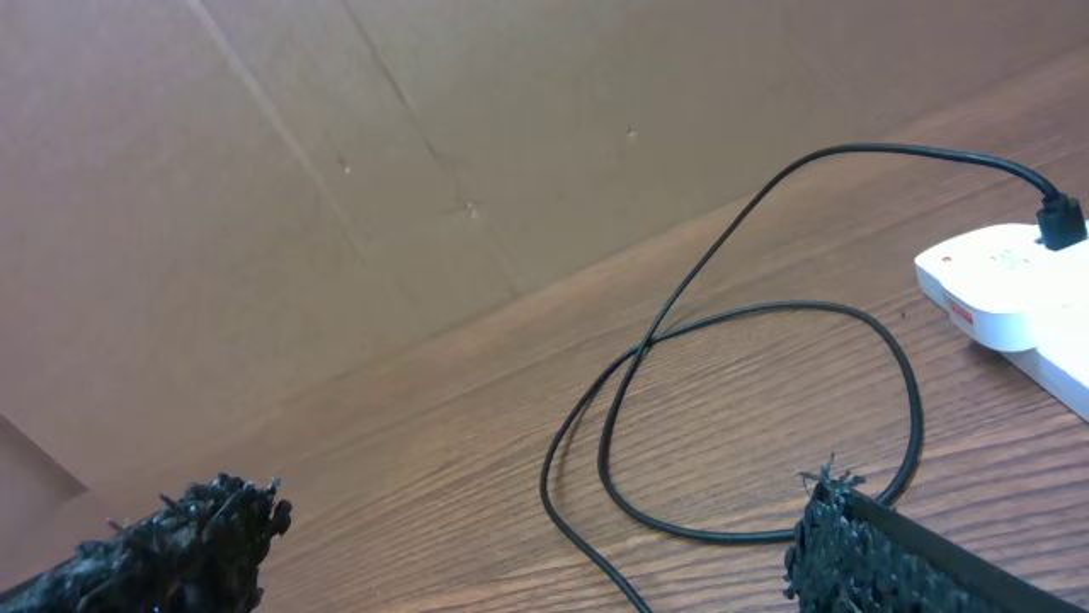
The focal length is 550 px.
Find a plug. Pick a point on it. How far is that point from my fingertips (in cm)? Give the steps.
Where the fingertips would meet: at (538, 507), depth: about 9.5 cm
Plug: at (1060, 218), depth: about 23.6 cm
Ahead = object depth - fingertip depth = 23.6 - 9.5 = 14.1 cm
Right of the fingertips: about 22.6 cm
Down from the fingertips: about -7.2 cm
Distance = sqrt(ahead^2 + right^2 + down^2) = sqrt(14.1^2 + 22.6^2 + (-7.2)^2) = 27.6 cm
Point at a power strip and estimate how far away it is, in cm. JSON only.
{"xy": [1008, 286], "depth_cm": 25.1}
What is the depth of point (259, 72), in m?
0.577
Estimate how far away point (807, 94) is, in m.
0.540
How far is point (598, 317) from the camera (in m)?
0.532
